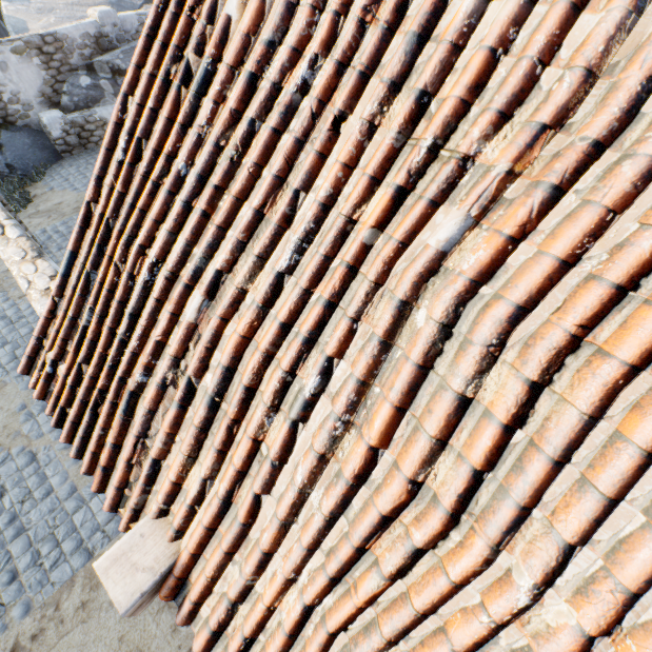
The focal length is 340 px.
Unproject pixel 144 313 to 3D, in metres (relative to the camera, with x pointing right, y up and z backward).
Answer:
(-1.31, 0.09, -2.43)

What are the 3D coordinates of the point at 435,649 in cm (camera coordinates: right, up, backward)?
(46, -137, -144)

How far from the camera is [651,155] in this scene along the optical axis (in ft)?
3.82

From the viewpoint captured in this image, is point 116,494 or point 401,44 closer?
point 401,44

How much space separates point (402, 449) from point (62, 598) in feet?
18.6

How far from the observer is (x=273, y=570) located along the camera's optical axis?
187 centimetres

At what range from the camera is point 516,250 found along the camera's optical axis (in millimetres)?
1387

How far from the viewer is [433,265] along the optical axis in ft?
4.94

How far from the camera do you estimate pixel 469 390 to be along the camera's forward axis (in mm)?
1420

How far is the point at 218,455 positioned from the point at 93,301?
1.68 m

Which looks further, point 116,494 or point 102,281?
point 102,281

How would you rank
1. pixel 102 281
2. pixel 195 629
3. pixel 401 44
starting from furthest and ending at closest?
pixel 102 281 > pixel 195 629 > pixel 401 44

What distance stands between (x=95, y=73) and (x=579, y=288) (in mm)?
15867

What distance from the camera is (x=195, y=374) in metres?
2.17

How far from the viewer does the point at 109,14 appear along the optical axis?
11.0 metres

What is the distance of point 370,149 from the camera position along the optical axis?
170 cm

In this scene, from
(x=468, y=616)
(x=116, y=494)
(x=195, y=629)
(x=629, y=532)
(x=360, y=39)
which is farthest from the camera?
(x=116, y=494)

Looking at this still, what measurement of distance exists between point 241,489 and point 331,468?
63 centimetres

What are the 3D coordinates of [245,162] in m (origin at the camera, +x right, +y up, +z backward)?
(-0.49, 1.00, -2.05)

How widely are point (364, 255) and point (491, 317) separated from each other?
25.5 inches

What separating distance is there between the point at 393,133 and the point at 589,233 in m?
0.93

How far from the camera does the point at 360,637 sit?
1.61 m

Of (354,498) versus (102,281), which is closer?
(354,498)
